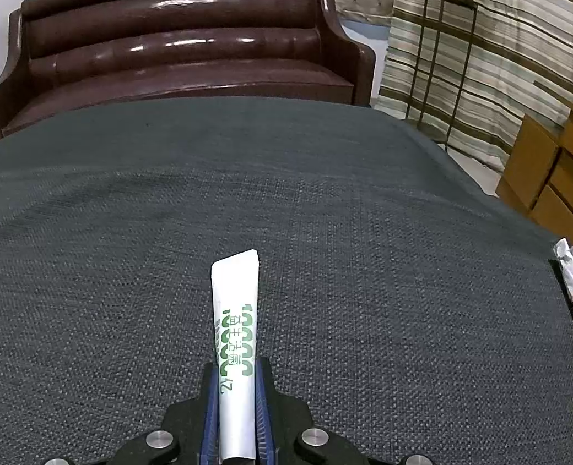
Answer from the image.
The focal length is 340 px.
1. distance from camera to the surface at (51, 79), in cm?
133 cm
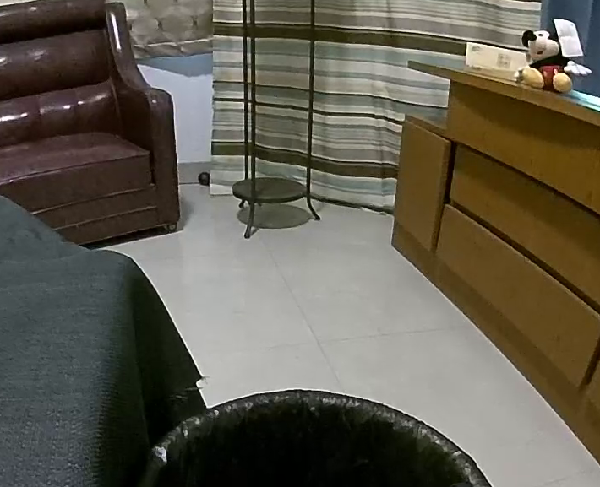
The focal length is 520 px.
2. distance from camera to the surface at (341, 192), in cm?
210 cm
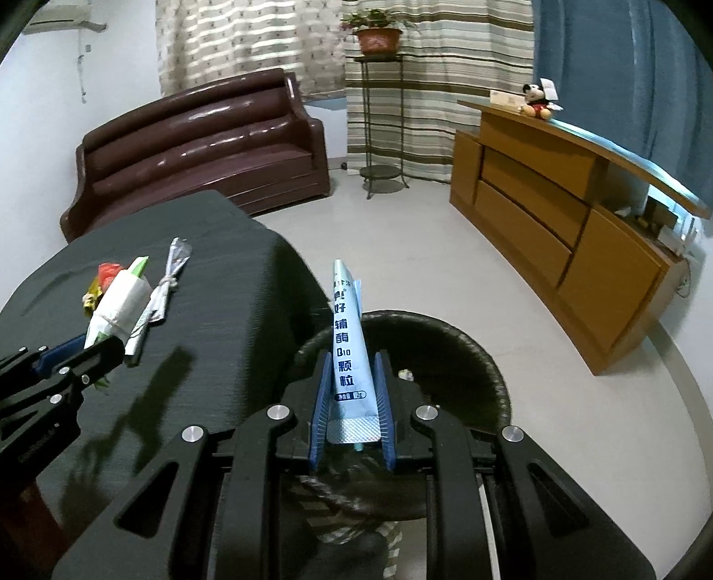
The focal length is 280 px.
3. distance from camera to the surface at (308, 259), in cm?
126 cm
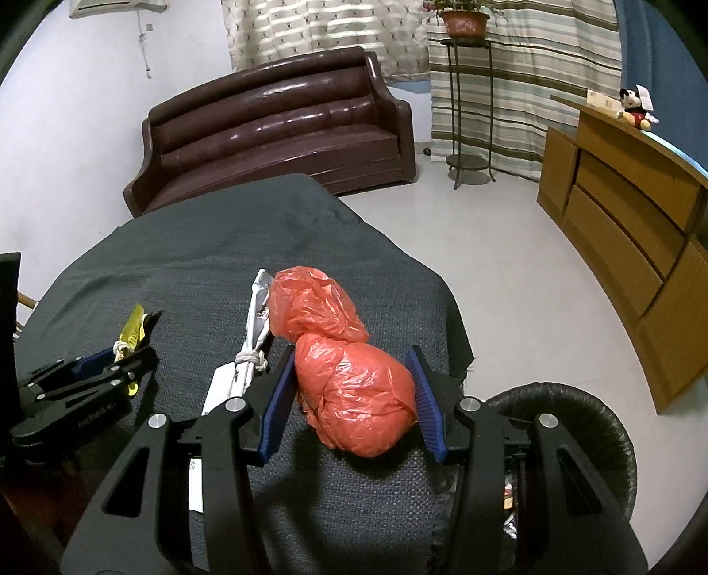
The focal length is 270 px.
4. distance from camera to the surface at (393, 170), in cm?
150 cm
